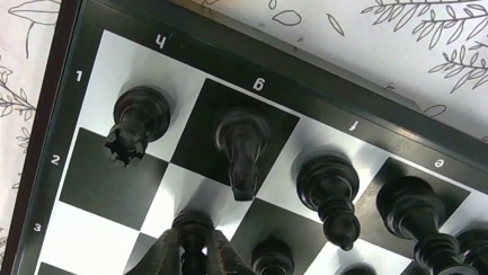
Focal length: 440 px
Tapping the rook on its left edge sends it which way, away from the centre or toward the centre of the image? toward the centre
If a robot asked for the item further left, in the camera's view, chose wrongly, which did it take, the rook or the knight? the knight
